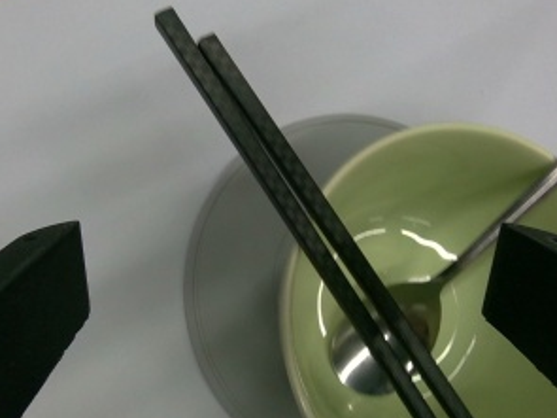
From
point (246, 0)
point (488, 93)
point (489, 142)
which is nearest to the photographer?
point (489, 142)

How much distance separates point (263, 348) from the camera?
0.568 ft

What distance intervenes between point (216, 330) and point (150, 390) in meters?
0.036

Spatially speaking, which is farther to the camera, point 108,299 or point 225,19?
point 225,19

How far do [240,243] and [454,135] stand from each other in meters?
0.094

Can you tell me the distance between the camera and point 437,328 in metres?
0.164

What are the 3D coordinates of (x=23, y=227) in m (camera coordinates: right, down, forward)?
(-0.107, 0.008, 0.164)

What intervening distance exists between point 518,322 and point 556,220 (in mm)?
89

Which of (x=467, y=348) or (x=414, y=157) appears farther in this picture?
(x=467, y=348)

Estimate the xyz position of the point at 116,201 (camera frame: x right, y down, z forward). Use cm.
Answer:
(-7.1, -0.3, 17.4)

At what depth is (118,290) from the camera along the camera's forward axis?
168 millimetres

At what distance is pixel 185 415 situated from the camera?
166mm

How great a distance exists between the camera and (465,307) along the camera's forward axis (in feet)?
0.611

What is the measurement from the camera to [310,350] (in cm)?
16.6

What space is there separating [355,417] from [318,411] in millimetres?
39

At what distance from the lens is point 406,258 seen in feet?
0.605

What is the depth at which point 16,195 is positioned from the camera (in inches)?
6.51

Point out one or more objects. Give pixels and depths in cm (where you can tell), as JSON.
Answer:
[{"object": "bowl", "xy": [508, 171], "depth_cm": 15.0}, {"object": "chopsticks", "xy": [303, 216]}]
